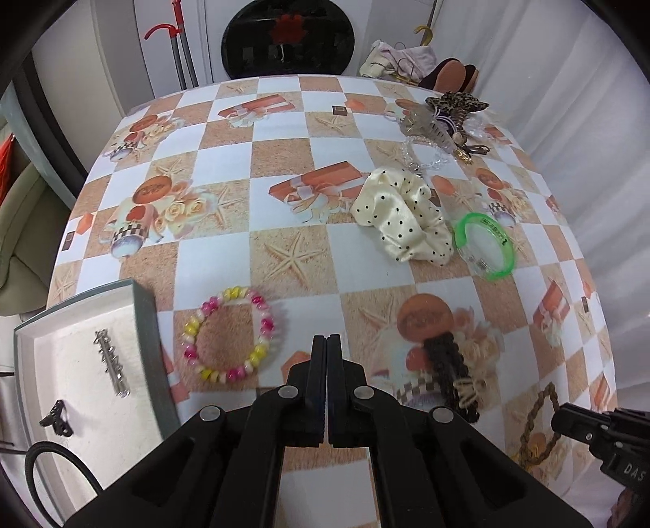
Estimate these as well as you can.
(1) Next, the distance between the tray at <142, 325> and the table at <280, 203>.
Solution: About 15.6 centimetres, straight-line.
(2) which one is more distant the table at <280, 203> or the tray at <142, 325>
Solution: The table is further away.
(3) What's the depth of the spot at pixel <403, 177> in this frame?
Solution: 18.6 centimetres.
(4) Checking: how far is the spot at pixel <282, 332> from my camera right now?
Solution: Estimated at 17.6 centimetres.
(5) Distance, the spot at pixel <282, 332> to the spot at pixel <328, 111>?
Solution: Close to 29.1 centimetres.
(6) Between the spot at pixel <349, 371> and the spot at pixel <328, 111>, which is further from where the shot was taken?
Solution: The spot at pixel <328, 111> is farther.
(7) Length of the straight line joining the spot at pixel <403, 177> and the spot at pixel <286, 409>?
Solution: roughly 18.4 centimetres
